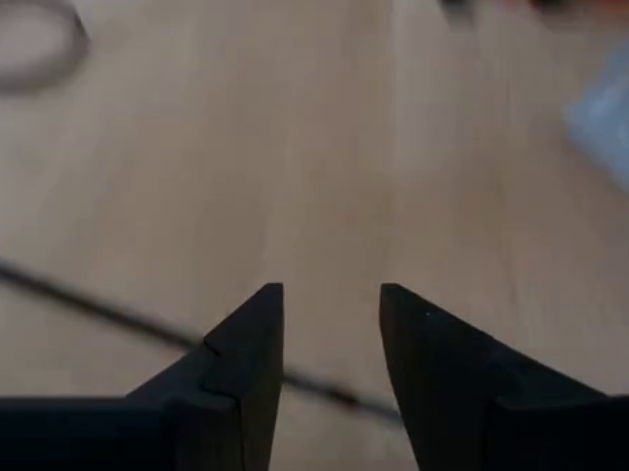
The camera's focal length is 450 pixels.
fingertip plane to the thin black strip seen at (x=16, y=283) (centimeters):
2.6
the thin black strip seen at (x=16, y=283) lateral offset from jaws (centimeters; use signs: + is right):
-9.6
